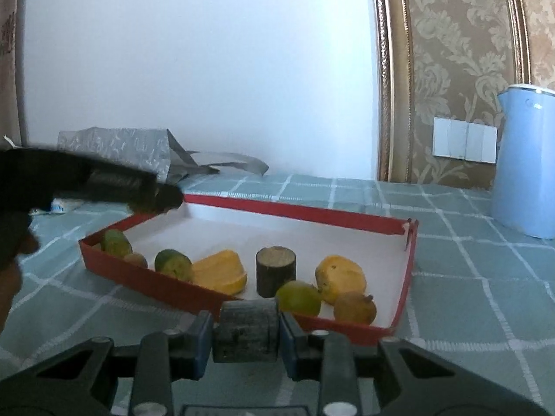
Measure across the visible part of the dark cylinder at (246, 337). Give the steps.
True size ≈ 2.6 cm
Opposite edges: (245, 299), (247, 362)
Size in the image = √((247 - 245)² + (362 - 299)²) = 63 px
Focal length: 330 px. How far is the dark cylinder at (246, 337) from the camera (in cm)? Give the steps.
Depth = focal length · true size / size in the image = 330 · 2.6 / 63 = 13.6 cm
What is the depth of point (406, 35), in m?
0.546
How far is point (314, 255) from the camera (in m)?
0.339
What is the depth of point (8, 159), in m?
0.114
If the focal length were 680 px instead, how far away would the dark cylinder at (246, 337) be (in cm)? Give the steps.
Depth = focal length · true size / size in the image = 680 · 2.6 / 63 = 28.1 cm
